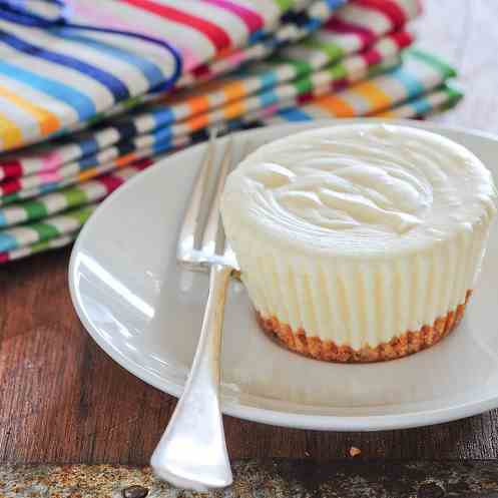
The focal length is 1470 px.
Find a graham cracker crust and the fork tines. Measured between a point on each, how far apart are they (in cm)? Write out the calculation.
Graham cracker crust: pixel (365, 353), depth ~ 41.8 cm
Fork tines: pixel (208, 204), depth ~ 47.3 cm
Difference across the image ~ 6.3 cm
Depth difference = 47.3 - 41.8 = 5.5 cm
Total distance = sqrt(difference across the image**2 + depth difference**2) = sqrt(6.3**2 + 5.5**2) = 8.4 cm
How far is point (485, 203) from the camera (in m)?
0.411
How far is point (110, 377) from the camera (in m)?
0.436
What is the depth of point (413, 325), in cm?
41.5
